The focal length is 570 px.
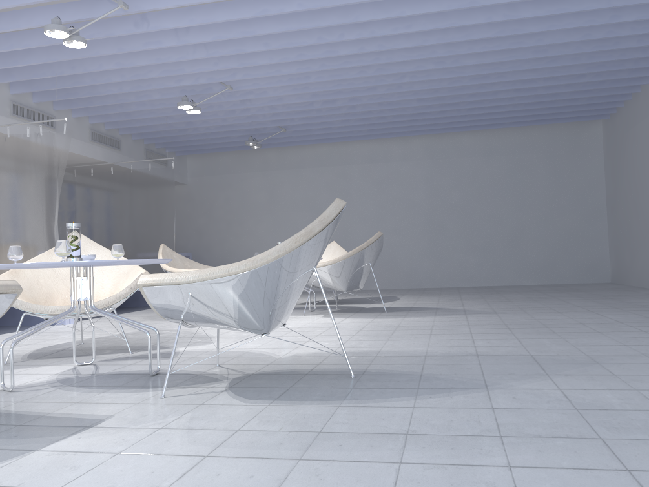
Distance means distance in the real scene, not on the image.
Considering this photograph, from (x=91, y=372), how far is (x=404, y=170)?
24.5 feet

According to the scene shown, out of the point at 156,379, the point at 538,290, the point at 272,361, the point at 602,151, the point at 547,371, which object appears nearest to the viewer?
the point at 547,371

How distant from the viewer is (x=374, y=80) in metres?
6.44

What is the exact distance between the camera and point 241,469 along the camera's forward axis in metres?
1.37

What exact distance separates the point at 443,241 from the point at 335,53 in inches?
186

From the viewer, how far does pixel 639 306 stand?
4.92 meters

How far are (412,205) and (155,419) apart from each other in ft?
26.3

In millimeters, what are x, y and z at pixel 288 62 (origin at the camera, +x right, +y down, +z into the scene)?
(-374, -1872, 5923)

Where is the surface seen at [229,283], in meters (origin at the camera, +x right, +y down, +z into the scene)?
(-0.34, 0.14, 2.07)

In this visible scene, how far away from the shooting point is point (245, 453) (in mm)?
1490

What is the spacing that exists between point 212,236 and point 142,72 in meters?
4.68

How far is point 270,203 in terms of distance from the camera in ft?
33.0

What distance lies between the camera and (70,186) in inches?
315

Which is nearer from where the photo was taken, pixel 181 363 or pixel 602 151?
pixel 181 363

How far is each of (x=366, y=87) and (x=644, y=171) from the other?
3636 mm

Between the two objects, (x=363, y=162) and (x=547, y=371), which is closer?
(x=547, y=371)

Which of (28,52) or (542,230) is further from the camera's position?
(542,230)

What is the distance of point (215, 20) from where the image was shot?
4.60 m

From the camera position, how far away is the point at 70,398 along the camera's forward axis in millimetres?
2218

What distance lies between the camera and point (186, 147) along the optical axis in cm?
957

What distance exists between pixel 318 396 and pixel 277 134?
7183 millimetres

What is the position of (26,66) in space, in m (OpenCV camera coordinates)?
(-3.01, -1.79, 5.78)

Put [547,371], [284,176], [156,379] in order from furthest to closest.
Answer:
[284,176] > [156,379] > [547,371]
